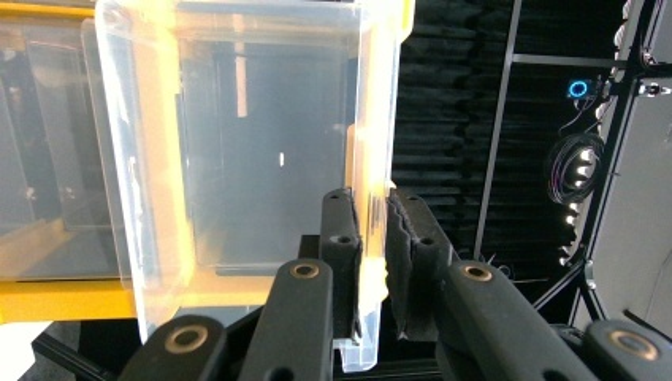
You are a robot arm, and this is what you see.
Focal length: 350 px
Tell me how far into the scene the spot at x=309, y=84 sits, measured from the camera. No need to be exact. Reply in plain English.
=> Depth: 15 cm.
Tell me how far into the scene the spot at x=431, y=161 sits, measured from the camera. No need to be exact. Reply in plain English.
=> Depth: 217 cm.
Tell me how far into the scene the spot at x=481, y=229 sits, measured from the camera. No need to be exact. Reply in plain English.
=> Depth: 225 cm.
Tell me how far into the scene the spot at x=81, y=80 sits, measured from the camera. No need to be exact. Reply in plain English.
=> Depth: 14 cm.
